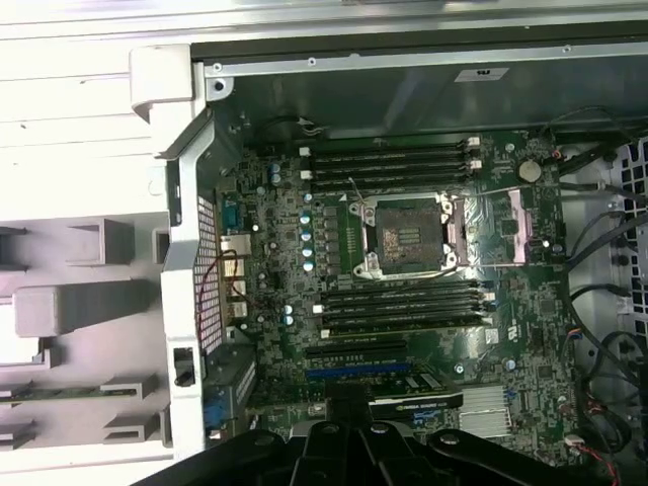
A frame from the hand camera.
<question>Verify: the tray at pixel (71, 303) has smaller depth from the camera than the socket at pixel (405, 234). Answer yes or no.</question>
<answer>yes</answer>
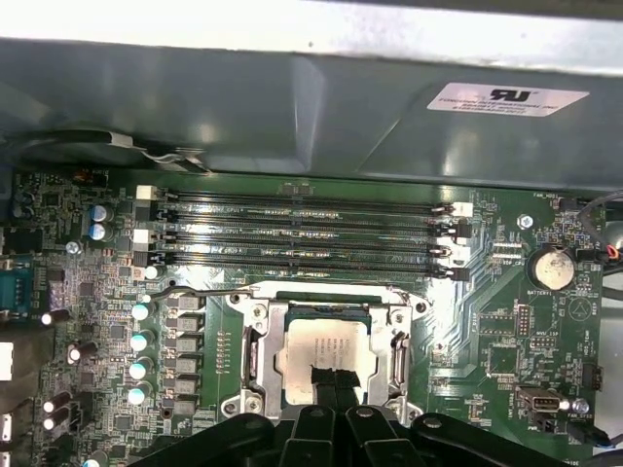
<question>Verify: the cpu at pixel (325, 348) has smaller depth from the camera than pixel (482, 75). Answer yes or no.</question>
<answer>no</answer>
